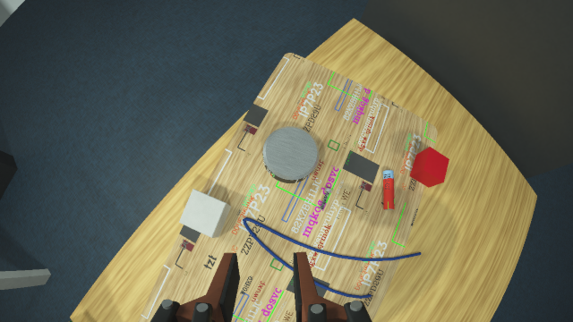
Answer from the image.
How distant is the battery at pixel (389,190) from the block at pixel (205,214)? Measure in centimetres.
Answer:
28.4
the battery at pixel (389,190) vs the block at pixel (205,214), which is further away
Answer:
battery
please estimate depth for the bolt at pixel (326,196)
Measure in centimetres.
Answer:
38.9
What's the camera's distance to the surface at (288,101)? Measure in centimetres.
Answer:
43.8
